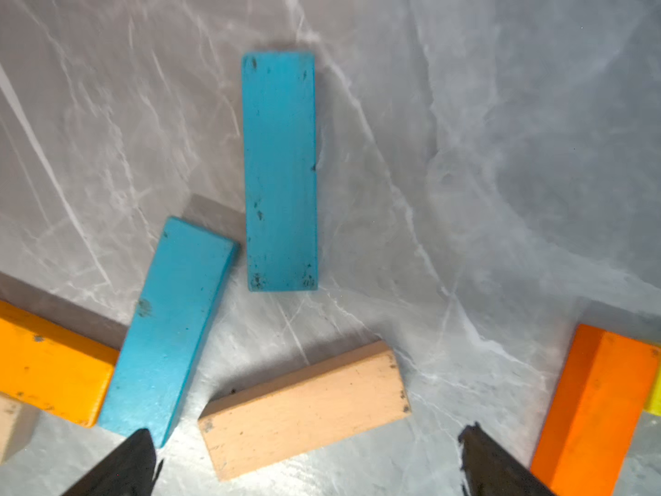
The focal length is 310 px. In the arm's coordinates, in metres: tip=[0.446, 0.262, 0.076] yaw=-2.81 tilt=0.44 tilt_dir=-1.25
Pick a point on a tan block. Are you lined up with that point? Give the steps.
Tan block: at (305, 410)
Going straight down, the gripper lands at: (310, 391)
Offset right in the image: about -0.003 m
Offset up in the image: about -0.009 m
Image right, in the arm's axes = (cos(yaw), sin(yaw)) = (cos(-2.81), sin(-2.81)) = (-0.946, -0.326)
Image up, in the arm's axes = (-sin(yaw), cos(yaw)) = (0.326, -0.946)
Move = offset right * image right + offset up * image up = -0.003 * (-0.946, -0.326) + (-0.009) * (0.326, -0.946) = (0.000, 0.009) m
New position = tip + move = (0.446, 0.262) + (0.000, 0.009) = (0.446, 0.271) m
Length of the move = sqrt(0.000^2 + 0.009^2) = 0.009 m
Lined up (within 0.02 m)? 0.009 < 0.02, so yes
